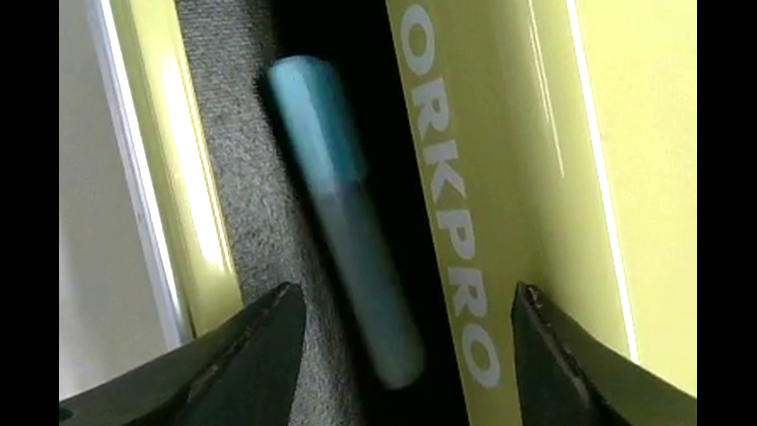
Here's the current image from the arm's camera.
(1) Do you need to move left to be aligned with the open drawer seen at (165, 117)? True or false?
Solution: True.
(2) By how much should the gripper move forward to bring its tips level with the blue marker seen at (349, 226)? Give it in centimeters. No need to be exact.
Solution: 6 centimetres.
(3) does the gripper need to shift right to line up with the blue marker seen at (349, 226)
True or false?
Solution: False.
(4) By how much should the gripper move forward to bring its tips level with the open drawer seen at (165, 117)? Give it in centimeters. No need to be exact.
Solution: 4 centimetres.
